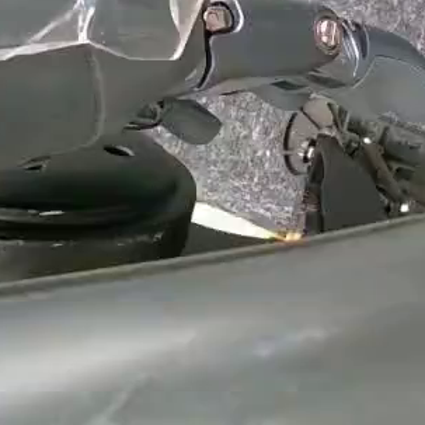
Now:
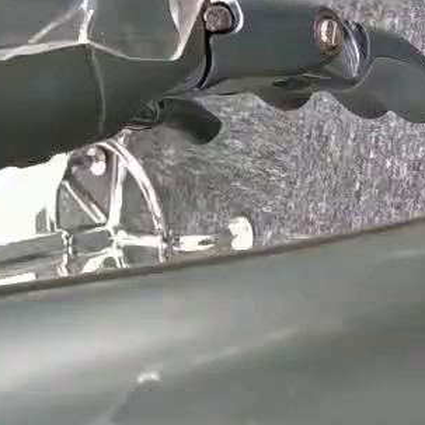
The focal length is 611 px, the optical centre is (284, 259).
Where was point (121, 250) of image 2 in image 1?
out of view
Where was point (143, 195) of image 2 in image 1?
out of view
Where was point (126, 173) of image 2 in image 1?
out of view
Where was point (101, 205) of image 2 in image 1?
out of view
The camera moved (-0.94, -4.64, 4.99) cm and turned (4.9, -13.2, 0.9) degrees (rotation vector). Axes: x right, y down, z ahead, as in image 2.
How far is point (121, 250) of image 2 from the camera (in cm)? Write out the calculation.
Match in image 1: out of view, so can't triangulate
Depth ≈ 92.8 cm
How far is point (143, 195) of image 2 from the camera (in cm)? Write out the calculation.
Match in image 1: out of view, so can't triangulate
Depth ≈ 92.0 cm
